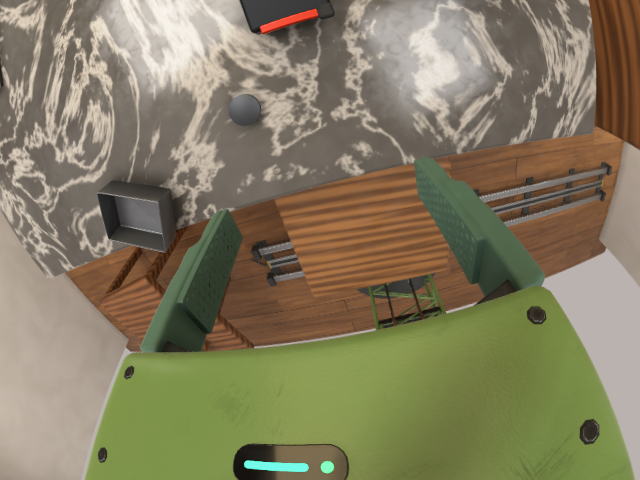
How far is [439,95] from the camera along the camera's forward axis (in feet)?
1.283

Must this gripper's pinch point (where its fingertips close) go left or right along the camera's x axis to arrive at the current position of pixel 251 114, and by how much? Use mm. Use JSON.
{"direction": "left", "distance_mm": 115}

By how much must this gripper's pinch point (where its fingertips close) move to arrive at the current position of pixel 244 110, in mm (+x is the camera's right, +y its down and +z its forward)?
(-127, -194, 256)

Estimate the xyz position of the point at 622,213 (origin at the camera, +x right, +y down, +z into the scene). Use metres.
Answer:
(2.447, -0.214, 1.162)

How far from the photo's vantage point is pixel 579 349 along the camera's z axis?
2.8cm

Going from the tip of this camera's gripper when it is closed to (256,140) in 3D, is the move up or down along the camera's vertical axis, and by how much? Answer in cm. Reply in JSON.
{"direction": "up", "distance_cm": 15.5}

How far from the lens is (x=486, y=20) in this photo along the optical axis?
29.3 centimetres

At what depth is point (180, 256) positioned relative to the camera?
5.179 feet

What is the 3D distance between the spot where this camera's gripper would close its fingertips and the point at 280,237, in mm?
1366

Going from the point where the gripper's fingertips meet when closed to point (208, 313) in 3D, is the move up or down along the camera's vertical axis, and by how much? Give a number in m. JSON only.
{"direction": "down", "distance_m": 0.053}

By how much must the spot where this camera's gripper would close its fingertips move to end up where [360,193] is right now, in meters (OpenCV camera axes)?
(0.118, -0.115, 0.633)

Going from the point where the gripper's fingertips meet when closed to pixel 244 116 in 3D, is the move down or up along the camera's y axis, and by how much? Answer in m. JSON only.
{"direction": "up", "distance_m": 0.186}

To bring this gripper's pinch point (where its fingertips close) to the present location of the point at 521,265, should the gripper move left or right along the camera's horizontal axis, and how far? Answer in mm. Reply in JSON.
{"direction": "right", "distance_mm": 55}

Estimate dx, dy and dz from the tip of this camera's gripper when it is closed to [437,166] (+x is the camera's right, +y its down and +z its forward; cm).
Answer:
(5.5, -1.4, -2.8)

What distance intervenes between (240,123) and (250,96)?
0.166 ft

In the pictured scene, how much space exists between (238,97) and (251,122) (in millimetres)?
50

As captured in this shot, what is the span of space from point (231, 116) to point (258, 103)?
0.052 meters

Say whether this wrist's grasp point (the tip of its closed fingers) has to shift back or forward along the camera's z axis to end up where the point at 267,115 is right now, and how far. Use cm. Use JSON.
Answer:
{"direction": "forward", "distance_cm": 27.5}

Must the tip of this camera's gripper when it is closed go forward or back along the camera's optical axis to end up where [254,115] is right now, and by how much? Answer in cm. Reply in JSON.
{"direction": "forward", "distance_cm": 26.4}

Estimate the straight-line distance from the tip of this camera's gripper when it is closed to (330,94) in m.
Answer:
0.336
